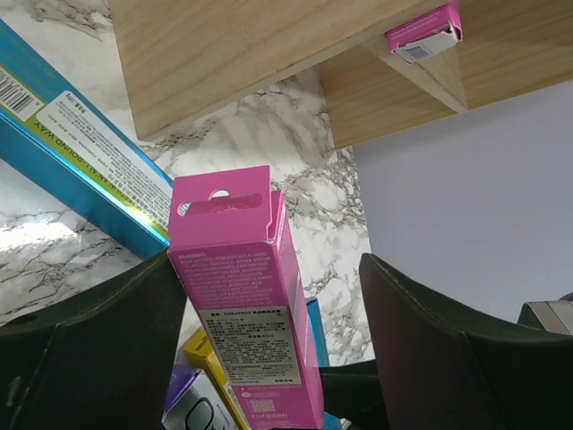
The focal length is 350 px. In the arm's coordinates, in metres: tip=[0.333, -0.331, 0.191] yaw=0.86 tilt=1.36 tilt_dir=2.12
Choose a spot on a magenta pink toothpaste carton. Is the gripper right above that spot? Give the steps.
Magenta pink toothpaste carton: pixel (434, 31)
Where the gripper would land: (77, 291)
Offset right in the image: about 0.040 m
Offset up in the image: about 0.119 m
Image right, in the arm's axes = (cos(yaw), sin(yaw)) = (cos(0.86), sin(0.86)) = (0.652, 0.758)
Image up, in the arm's axes = (-sin(yaw), cos(yaw)) = (-0.758, 0.652)
Move = offset right * image right + offset up * image up = 0.040 * (0.652, 0.758) + 0.119 * (-0.758, 0.652) = (-0.064, 0.108) m
New position = tip + move = (0.333, -0.331) + (-0.064, 0.108) = (0.269, -0.223) m
Length of the move = sqrt((-0.064)^2 + 0.108^2) = 0.126 m
Lined up (within 0.02 m)? 0.126 >= 0.02, so no
